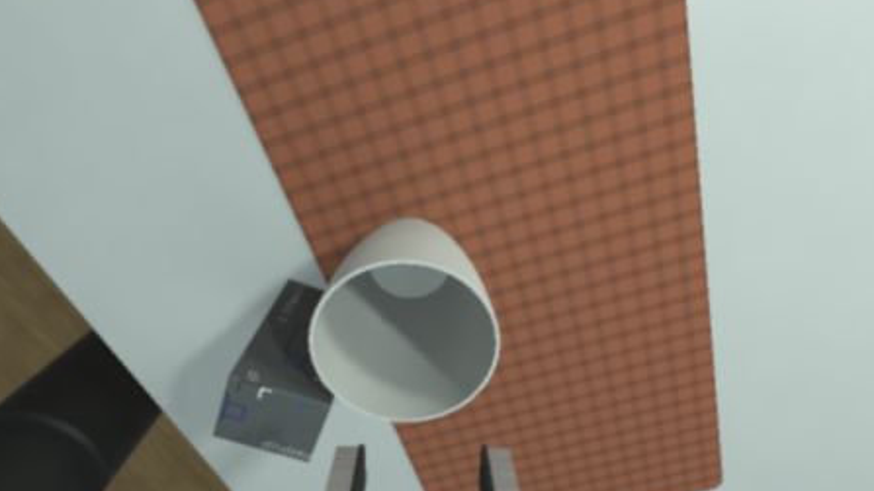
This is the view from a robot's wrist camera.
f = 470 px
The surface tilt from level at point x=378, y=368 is 85°.
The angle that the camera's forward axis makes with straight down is 20°.
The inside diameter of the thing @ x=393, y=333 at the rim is 2.9 inches.
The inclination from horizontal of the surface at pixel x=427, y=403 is 89°.
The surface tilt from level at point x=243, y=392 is 1°.
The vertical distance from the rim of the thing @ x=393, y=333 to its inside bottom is 3.6 inches.
